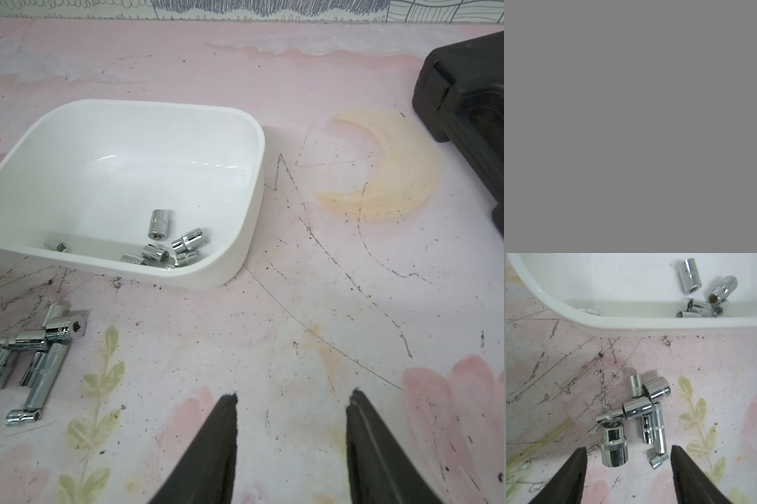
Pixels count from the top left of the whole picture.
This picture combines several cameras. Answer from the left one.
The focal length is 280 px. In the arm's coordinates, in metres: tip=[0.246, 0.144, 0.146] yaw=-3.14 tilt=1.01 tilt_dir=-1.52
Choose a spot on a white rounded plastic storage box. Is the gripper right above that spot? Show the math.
White rounded plastic storage box: pixel (116, 104)
Spot straight below the gripper: (302, 421)
Offset right in the image ≈ -0.185 m
Offset up in the image ≈ 0.260 m
Image right, in the arm's axes = (cos(yaw), sin(yaw)) = (cos(-3.14), sin(-3.14)) = (-1.000, -0.002)
Image up, in the arm's axes = (-sin(yaw), cos(yaw)) = (0.002, -1.000)
Move = offset right × image right + offset up × image up = -0.185 × (-1.000, -0.002) + 0.260 × (0.002, -1.000) = (0.186, -0.260) m
Goal = tip + move = (0.246, 0.144) + (0.186, -0.260) = (0.432, -0.116) m
Distance to move = √(0.186² + (-0.260)²) = 0.320 m
Lined up (within 0.02 m)? 0.320 ≥ 0.02, so no
